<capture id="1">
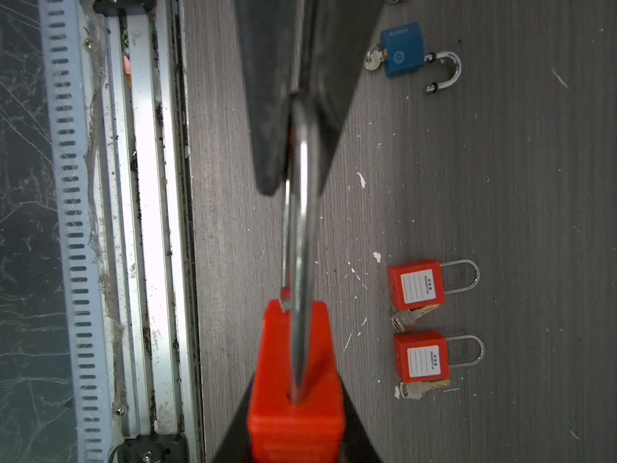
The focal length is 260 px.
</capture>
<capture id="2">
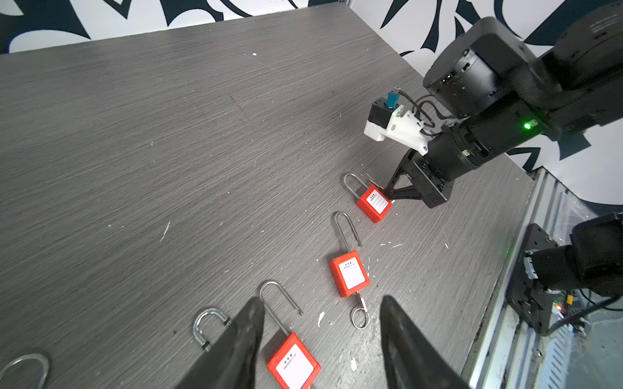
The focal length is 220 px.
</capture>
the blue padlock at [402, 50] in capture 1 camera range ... 25.1 centimeters
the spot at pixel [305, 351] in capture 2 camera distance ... 23.5 centimeters
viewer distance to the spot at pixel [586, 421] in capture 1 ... 28.6 centimeters
